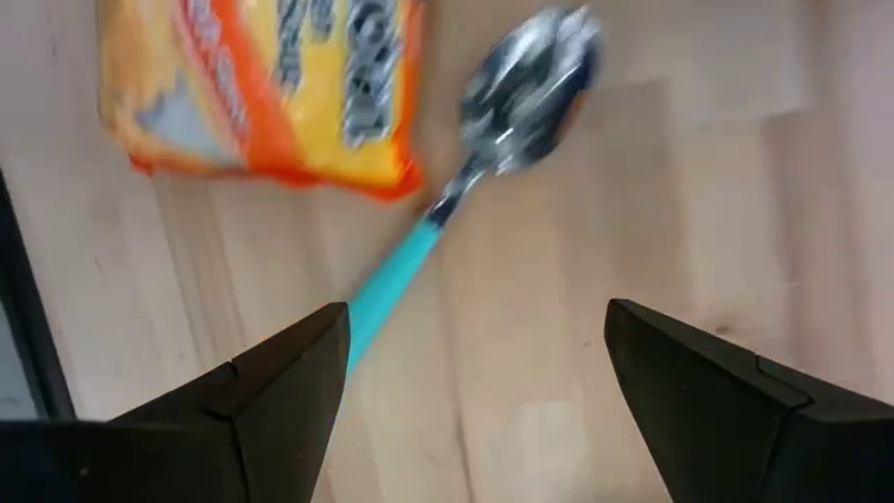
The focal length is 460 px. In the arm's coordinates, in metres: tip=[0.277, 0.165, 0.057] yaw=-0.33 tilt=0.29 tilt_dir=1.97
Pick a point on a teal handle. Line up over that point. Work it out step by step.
Teal handle: pixel (397, 274)
Going straight down, the gripper lands at: (507, 272)
Gap right in the image ≈ -0.040 m
Gap up in the image ≈ 0.000 m
Image right, in the arm's axes = (cos(yaw), sin(yaw)) = (cos(-0.33), sin(-0.33)) = (0.946, -0.324)
Image up, in the arm's axes = (-sin(yaw), cos(yaw)) = (0.324, 0.946)
Move = gap right × image right + gap up × image up = -0.040 × (0.946, -0.324) + 0.000 × (0.324, 0.946) = (-0.038, 0.013) m
Target = tip + move = (0.277, 0.165) + (-0.038, 0.013) = (0.239, 0.178) m
Length of the move = √((-0.038)² + 0.013²) = 0.040 m
Lined up to begin with (within 0.02 m)? 0.040 ≥ 0.02, so no
